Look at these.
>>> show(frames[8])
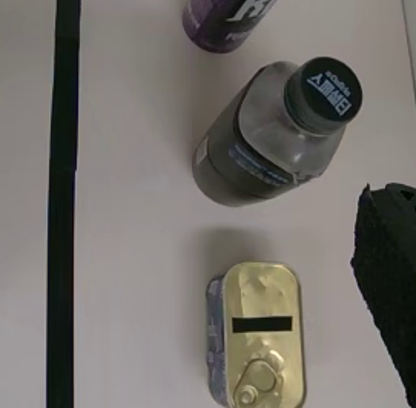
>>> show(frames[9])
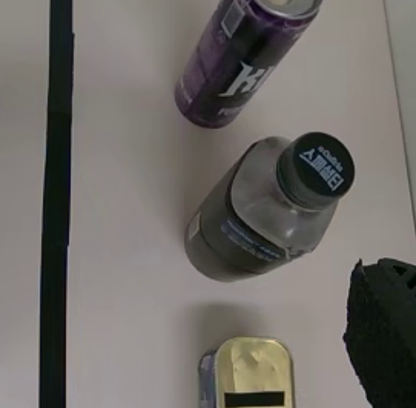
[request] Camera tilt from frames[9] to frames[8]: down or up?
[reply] down
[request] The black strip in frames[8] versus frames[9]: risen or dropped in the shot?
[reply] risen
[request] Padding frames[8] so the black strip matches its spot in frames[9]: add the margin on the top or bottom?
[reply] top
